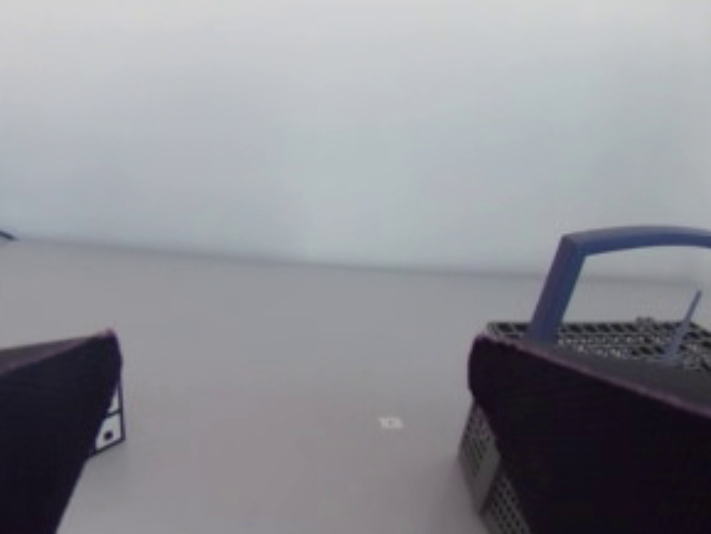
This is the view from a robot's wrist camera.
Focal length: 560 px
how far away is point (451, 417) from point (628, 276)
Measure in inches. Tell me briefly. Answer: The distance separating point (628, 276) and point (451, 417) is roughly 24.6 in.
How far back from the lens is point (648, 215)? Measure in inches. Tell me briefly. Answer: Measured from the camera, point (648, 215) is 35.6 in away.
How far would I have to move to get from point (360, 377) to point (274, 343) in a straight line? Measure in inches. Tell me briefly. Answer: Between point (360, 377) and point (274, 343), the distance is 4.0 in.
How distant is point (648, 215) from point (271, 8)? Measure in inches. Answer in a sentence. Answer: A string stretched from point (271, 8) to point (648, 215) would measure 28.5 in.
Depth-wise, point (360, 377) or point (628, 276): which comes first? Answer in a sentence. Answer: Of point (360, 377) and point (628, 276), the one in front from the camera's view is point (360, 377).
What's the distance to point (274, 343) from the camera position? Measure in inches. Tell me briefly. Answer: Measured from the camera, point (274, 343) is 22.8 in away.
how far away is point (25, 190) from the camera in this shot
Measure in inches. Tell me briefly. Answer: Along the camera's viewing axis, point (25, 190) is 28.4 in out.
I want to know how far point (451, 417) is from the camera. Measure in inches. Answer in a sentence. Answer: The distance between the camera and point (451, 417) comes out to 19.3 in.
